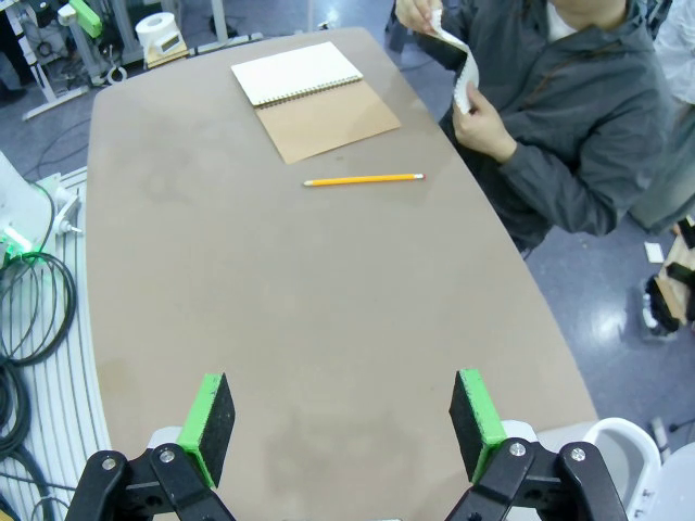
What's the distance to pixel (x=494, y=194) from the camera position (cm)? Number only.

71.5

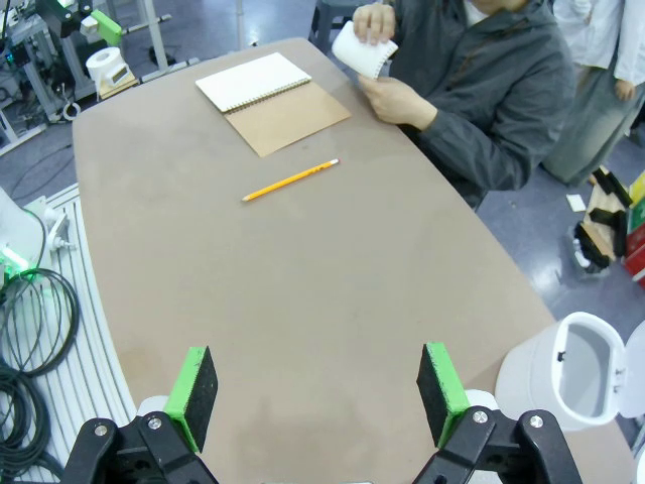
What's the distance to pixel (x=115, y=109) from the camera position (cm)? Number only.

65.8

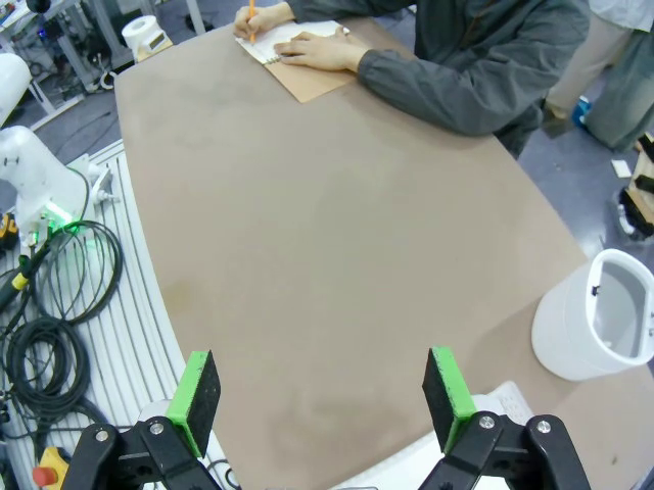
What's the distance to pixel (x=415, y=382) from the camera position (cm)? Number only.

43.1

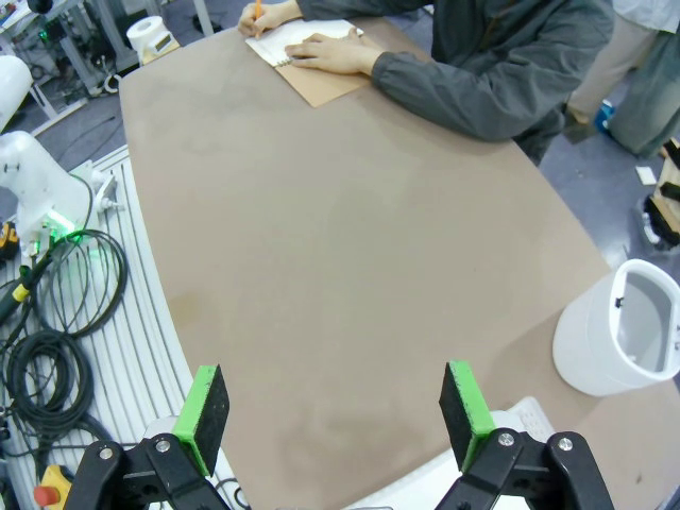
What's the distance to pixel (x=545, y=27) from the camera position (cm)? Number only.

47.9

